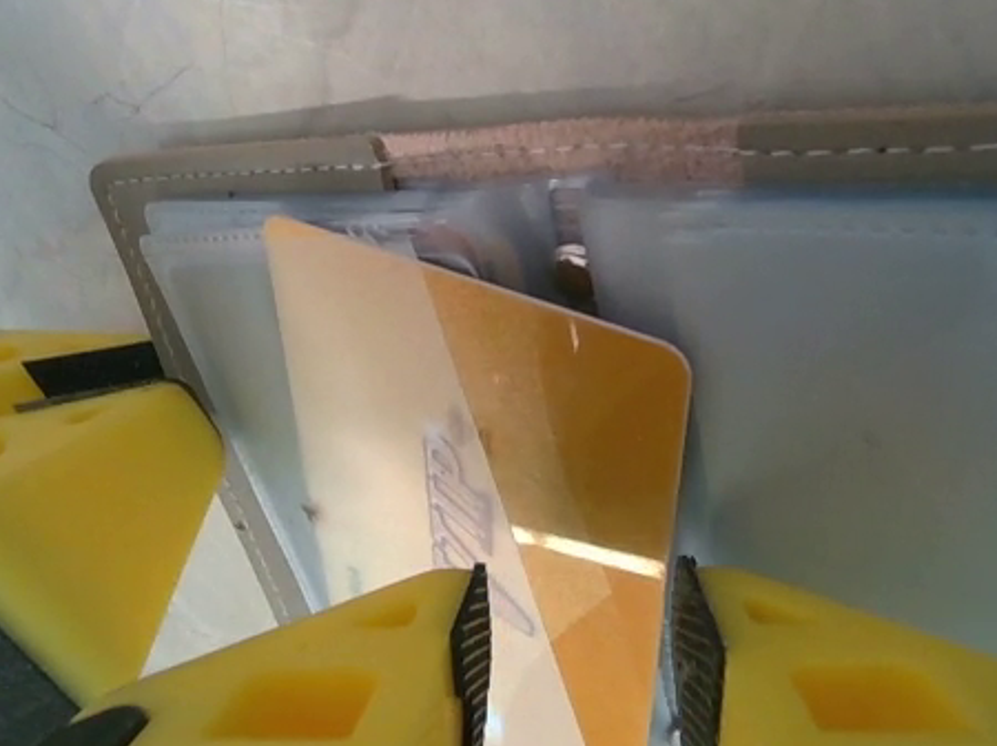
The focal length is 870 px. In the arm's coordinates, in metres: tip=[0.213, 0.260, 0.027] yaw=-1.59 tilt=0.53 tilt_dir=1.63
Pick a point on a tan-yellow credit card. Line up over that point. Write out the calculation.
Tan-yellow credit card: pixel (495, 426)
Where the gripper would land: (613, 564)
Offset right in the picture ≈ -0.015 m
Offset up in the picture ≈ 0.015 m
Picture right, in the arm's axes = (cos(yaw), sin(yaw)) = (cos(-1.59), sin(-1.59)) = (-0.019, -1.000)
Picture up, in the arm's axes = (-sin(yaw), cos(yaw)) = (1.000, -0.019)
Move = offset right × picture right + offset up × picture up = -0.015 × (-0.019, -1.000) + 0.015 × (1.000, -0.019) = (0.015, 0.015) m
New position = tip + move = (0.213, 0.260) + (0.015, 0.015) = (0.228, 0.275) m
Distance to move = √(0.015² + 0.015²) = 0.021 m
Lined up before moving (within 0.02 m)? 0.021 ≥ 0.02, so no
